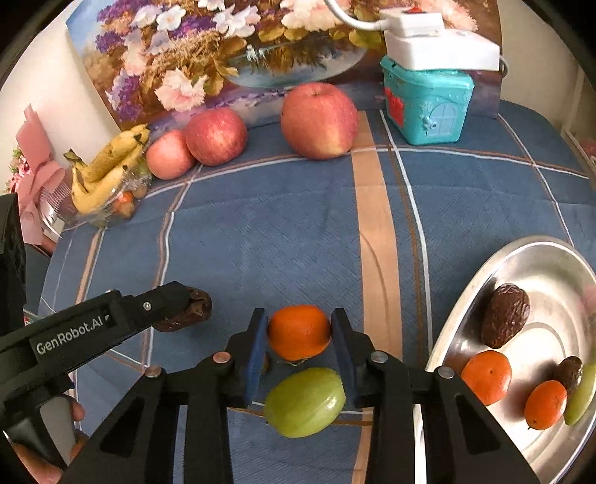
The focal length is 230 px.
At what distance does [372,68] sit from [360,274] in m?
0.235

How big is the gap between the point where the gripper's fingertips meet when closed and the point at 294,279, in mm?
39

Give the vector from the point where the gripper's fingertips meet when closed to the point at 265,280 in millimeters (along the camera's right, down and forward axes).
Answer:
(-25, -18, 40)

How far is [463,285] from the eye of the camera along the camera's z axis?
12.6 centimetres

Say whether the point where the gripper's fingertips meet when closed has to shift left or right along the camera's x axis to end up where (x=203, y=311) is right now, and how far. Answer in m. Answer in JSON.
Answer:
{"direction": "left", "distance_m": 0.068}

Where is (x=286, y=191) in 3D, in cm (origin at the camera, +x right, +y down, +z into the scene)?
(-1.0, -5.8, 19.9)

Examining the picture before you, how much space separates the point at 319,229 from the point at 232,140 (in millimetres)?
149

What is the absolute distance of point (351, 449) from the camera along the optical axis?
10.6 centimetres

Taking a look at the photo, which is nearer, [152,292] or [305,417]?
[305,417]

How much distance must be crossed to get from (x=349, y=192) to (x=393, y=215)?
0.136ft

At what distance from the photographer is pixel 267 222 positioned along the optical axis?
18.9 cm

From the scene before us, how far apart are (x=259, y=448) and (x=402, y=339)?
0.127 m

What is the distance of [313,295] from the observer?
154 millimetres

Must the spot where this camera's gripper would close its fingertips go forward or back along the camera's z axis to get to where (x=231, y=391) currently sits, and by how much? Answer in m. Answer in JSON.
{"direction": "back", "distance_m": 0.067}

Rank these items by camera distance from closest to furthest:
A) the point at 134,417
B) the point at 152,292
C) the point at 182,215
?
the point at 134,417
the point at 152,292
the point at 182,215

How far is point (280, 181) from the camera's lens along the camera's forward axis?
0.206 meters

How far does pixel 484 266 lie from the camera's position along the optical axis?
0.102 meters

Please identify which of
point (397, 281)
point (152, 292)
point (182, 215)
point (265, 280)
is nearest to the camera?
point (152, 292)

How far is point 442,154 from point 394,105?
0.070 meters

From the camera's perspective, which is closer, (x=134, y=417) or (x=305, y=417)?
(x=134, y=417)

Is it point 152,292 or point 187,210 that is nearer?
point 152,292

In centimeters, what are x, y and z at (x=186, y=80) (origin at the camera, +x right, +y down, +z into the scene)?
(-14.4, -22.9, 20.8)

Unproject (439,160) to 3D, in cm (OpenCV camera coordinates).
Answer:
(13.6, -9.1, 17.3)

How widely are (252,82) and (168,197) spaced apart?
7.07 inches

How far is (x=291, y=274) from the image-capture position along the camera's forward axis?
164mm

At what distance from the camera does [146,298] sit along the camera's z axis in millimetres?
112

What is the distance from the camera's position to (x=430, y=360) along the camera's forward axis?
94 millimetres
